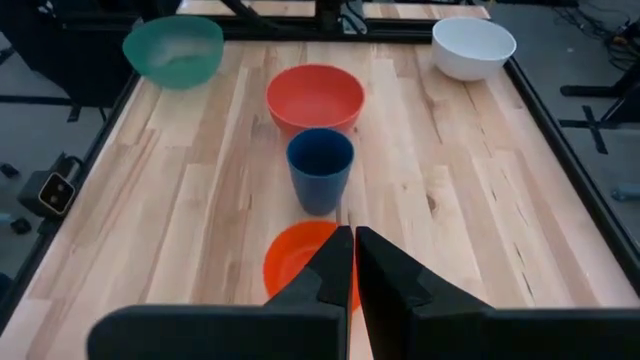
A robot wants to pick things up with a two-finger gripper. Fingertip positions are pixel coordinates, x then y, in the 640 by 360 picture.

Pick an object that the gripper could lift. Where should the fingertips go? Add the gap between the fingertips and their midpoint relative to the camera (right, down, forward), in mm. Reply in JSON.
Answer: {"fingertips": [[282, 166], [356, 169]], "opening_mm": 90, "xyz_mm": [-2, -18, 396]}

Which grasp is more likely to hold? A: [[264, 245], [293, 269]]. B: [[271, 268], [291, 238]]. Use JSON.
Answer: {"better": "A", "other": "too_narrow"}

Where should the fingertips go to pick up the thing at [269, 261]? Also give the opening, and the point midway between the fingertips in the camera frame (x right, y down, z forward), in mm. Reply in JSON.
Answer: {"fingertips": [[261, 243], [304, 261]], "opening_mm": 58, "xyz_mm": [-46, 84, 390]}

